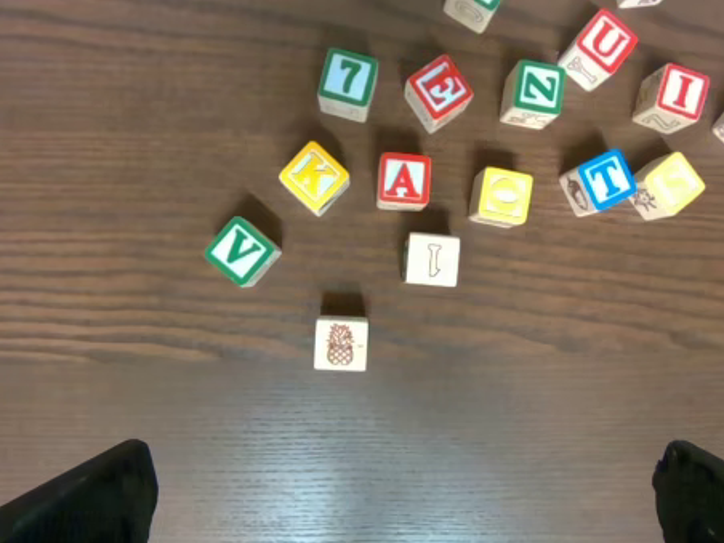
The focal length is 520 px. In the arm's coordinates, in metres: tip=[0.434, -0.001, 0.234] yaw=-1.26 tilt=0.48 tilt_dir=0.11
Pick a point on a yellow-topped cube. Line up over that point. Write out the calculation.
Yellow-topped cube: pixel (502, 193)
Where the gripper would land: (361, 350)
Error right in the image: about 0.082 m
Error up in the image: about 0.095 m
Image right, in the arm's axes = (cos(yaw), sin(yaw)) = (cos(-1.26), sin(-1.26)) = (0.306, -0.952)
Image up, in the arm's axes = (-sin(yaw), cos(yaw)) = (0.952, 0.306)
Move = error right * image right + error up * image up = 0.082 * (0.306, -0.952) + 0.095 * (0.952, 0.306) = (0.116, -0.049) m
Goal = tip + move = (0.434, -0.001) + (0.116, -0.049) = (0.550, -0.050) m
Distance to move = sqrt(0.116^2 + (-0.049)^2) = 0.126 m
Lined up before the move (within 0.02 m)? 0.126 >= 0.02, so no
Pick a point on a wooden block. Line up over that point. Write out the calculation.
Wooden block: pixel (313, 176)
Where the gripper would land: (361, 350)
Error right in the image: about -0.030 m
Error up in the image: about 0.101 m
Image right, in the arm's axes = (cos(yaw), sin(yaw)) = (cos(-1.26), sin(-1.26)) = (0.306, -0.952)
Image up, in the arm's axes = (-sin(yaw), cos(yaw)) = (0.952, 0.306)
Move = error right * image right + error up * image up = -0.030 * (0.306, -0.952) + 0.101 * (0.952, 0.306) = (0.087, 0.059) m
Goal = tip + move = (0.434, -0.001) + (0.087, 0.059) = (0.521, 0.058) m
Distance to move = sqrt(0.087^2 + 0.059^2) = 0.105 m
Lined up before the move (within 0.02 m)? 0.105 >= 0.02, so no
